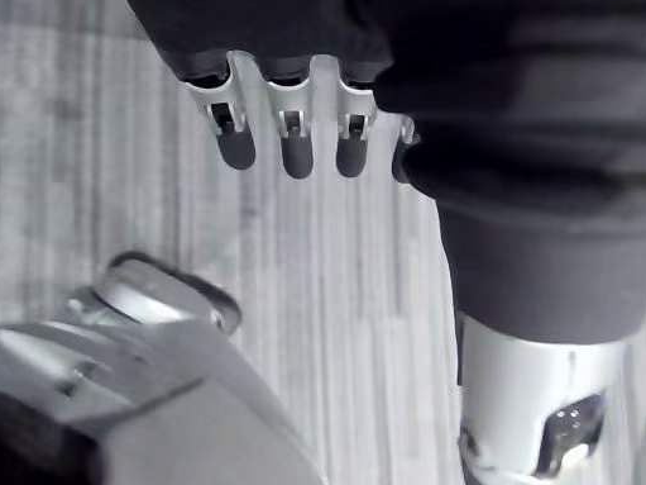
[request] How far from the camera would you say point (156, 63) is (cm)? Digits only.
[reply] 55.2
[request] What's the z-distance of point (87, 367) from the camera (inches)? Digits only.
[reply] 6.9
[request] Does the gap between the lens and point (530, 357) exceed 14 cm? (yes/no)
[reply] no
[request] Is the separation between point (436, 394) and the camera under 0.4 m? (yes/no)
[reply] no
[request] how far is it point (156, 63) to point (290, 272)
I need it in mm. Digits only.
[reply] 350
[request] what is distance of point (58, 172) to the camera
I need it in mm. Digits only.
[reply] 510
